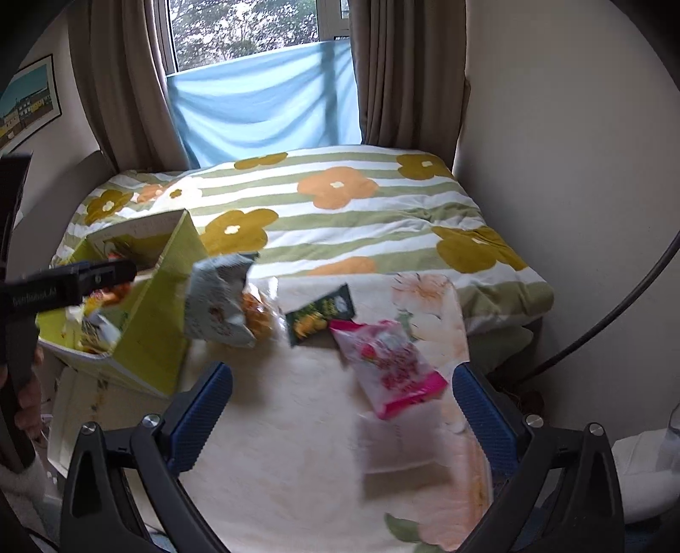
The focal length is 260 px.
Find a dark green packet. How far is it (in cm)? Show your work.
Location: (321, 314)
Edges: (287, 330), (352, 300)
Size in the image = √((352 - 287)² + (330 - 300)²) = 72 px
True size ≈ 9.3 cm
Distance = focal length × true size / size in the image = 260 × 9.3 / 72 = 33.6 cm
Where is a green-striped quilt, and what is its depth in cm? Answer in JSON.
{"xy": [340, 221], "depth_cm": 76.2}
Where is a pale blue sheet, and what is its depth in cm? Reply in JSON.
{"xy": [264, 106], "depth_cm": 110.5}
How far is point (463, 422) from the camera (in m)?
0.238
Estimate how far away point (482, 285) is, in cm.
50.8
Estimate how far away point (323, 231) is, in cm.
73.9
